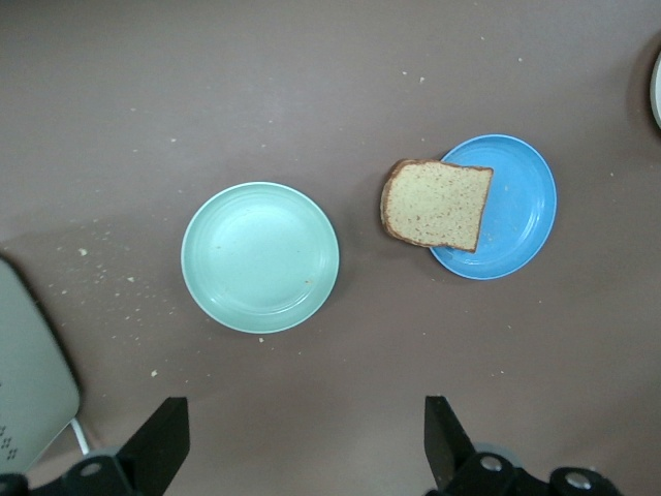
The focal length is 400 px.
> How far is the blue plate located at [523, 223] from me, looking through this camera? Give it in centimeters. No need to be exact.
57
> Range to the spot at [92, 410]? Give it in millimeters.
538
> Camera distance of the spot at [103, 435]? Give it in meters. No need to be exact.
0.55
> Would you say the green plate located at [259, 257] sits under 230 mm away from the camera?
No.
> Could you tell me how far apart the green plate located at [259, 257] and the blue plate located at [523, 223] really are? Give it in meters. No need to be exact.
0.38
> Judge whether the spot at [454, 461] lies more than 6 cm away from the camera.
Yes.
